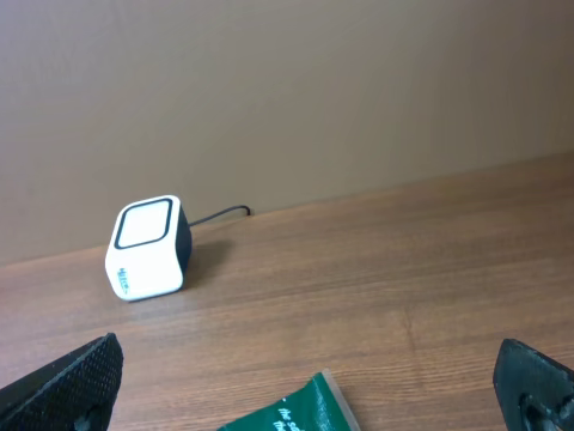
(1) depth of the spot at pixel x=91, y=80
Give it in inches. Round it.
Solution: 22 inches
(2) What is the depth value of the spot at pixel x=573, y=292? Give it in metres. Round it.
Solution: 0.32 metres
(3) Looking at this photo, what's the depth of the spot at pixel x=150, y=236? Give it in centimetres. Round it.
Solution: 49 centimetres
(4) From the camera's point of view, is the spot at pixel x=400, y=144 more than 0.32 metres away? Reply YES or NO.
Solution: YES
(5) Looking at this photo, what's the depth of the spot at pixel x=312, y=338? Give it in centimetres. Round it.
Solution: 36 centimetres
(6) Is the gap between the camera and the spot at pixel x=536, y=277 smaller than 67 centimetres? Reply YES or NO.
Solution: YES
